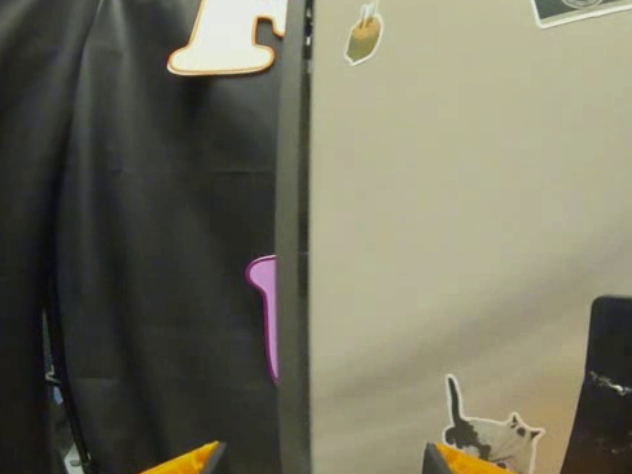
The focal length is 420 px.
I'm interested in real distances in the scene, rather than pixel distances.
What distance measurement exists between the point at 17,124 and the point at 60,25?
0.232m

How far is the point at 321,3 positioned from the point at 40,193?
0.509m

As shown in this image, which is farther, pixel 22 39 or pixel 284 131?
pixel 22 39

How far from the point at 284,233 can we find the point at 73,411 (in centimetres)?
58.4

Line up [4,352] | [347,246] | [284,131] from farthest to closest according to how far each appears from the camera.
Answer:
[4,352] → [284,131] → [347,246]

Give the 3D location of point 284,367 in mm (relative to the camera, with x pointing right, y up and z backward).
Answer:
(-22, -98, -261)

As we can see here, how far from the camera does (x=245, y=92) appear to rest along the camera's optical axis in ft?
2.034

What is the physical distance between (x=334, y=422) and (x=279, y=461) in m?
0.492

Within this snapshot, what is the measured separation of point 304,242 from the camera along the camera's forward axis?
0.872ft

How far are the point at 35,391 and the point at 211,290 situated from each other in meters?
0.346

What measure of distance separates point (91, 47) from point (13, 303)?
52.0 centimetres

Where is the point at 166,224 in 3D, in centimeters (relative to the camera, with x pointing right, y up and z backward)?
(-23.7, 2.5, -62.5)

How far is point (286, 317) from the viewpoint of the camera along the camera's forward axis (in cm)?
26.3

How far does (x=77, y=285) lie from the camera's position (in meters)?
0.578

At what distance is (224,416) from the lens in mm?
618

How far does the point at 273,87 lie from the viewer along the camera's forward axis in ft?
2.026

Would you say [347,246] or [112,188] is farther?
[112,188]

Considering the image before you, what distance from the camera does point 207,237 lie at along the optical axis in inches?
24.73

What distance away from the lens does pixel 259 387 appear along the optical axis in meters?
0.623

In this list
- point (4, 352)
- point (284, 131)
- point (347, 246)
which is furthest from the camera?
point (4, 352)

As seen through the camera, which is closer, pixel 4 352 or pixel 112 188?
pixel 4 352

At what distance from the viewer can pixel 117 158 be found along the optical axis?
617 millimetres

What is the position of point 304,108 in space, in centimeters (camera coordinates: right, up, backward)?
(-0.8, 9.9, -26.9)
